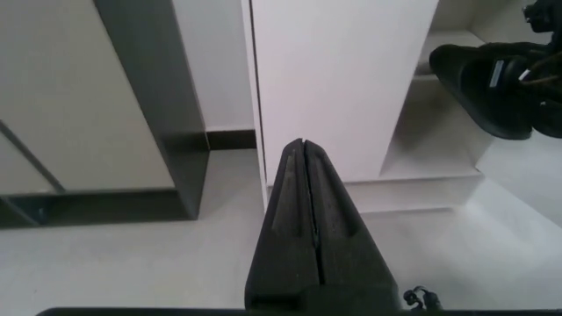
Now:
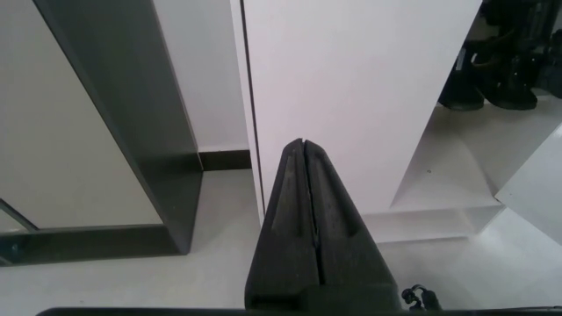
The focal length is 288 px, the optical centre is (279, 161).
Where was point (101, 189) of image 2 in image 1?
[123, 151]
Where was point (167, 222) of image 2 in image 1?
[179, 186]
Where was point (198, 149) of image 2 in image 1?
[206, 129]
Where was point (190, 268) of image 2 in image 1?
[198, 232]
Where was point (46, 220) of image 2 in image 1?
[74, 182]
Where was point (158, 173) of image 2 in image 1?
[172, 141]
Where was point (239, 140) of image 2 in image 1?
[245, 121]
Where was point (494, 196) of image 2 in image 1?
[474, 166]
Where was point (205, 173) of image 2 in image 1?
[211, 152]
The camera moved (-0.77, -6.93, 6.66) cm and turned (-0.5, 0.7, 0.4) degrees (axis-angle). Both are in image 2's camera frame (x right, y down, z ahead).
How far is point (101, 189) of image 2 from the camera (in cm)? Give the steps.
Same point in image 1: (123, 151)
Lens distortion: small
With the camera's turn undone = (123, 151) rotated by (0.5, -0.7, -0.4) degrees = (118, 150)
Disparity in y = 150 - 189 = -39 px
Pixels from centre = 150 - 161 = -11 px
Depth = (focal length · move down - pixels from centre · move ahead) / disparity = (288 · (-6.93) - (-11) · 6.66) / (-39) = (-1995.84 - (-73.26)) / (-39) = -1922.58 / (-39) = 49.3 cm
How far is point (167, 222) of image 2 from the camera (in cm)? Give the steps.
Same point in image 1: (179, 186)
Lens distortion: small
With the camera's turn undone = (179, 186) rotated by (0.5, -0.7, -0.4) degrees = (175, 184)
Disparity in y = 184 - 222 = -38 px
Pixels from centre = 184 - 161 = 23 px
Depth = (focal length · move down - pixels from centre · move ahead) / disparity = (288 · (-6.93) - 23 · 6.66) / (-38) = (-1995.84 - 153.18) / (-38) = -2149.02 / (-38) = 56.6 cm
